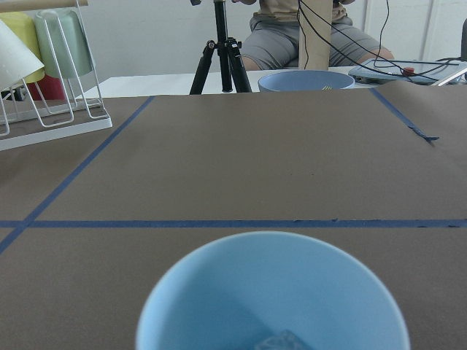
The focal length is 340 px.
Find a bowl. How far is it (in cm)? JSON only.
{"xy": [290, 80], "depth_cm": 78.2}
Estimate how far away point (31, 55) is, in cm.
43.6
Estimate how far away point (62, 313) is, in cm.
21.2
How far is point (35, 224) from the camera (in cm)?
29.9
